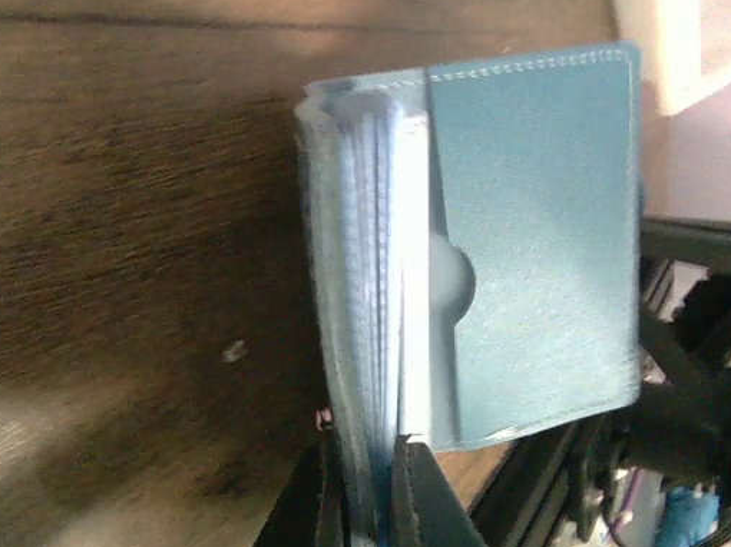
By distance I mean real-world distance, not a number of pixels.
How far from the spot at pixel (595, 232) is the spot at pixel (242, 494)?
Somewhere around 10.3cm.

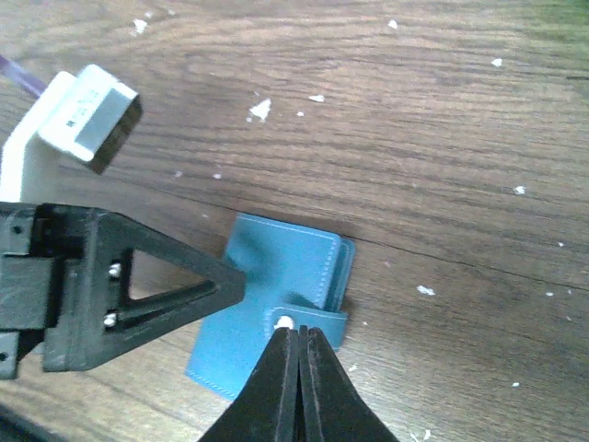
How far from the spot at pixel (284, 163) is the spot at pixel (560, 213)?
Somewhere around 16.4cm.

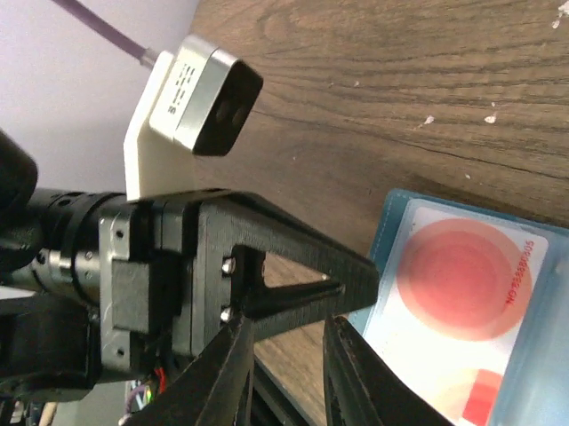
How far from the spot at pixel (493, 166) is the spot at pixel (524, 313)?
Somewhere around 7.0cm.

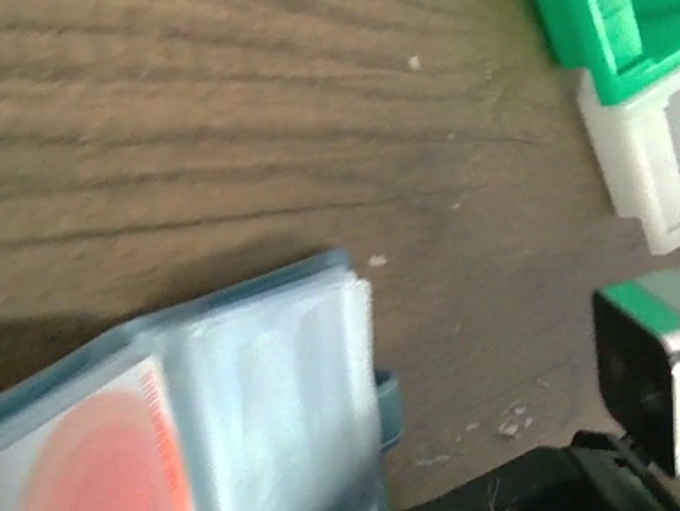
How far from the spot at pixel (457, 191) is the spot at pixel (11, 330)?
Somewhere around 19.0cm.

